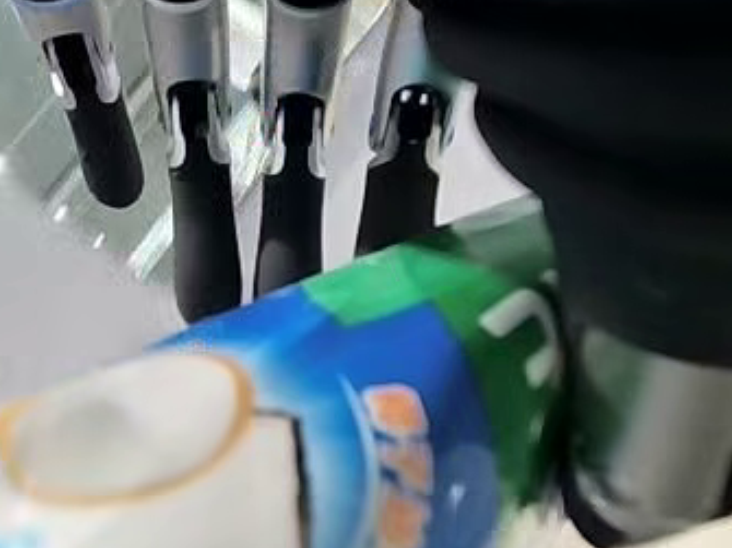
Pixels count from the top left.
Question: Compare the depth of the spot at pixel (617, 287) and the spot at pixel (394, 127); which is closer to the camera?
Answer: The spot at pixel (617, 287).

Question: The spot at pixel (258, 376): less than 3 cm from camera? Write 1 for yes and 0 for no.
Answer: 0

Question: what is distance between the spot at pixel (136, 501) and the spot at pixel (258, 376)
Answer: Approximately 1.7 cm.

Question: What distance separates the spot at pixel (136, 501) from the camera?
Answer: Approximately 6.0 cm.

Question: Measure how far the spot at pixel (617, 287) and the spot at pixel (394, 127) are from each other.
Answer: Approximately 9.6 cm.

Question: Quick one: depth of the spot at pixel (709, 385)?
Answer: Approximately 7.6 cm.

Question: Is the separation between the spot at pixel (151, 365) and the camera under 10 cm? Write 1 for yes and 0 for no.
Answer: 1

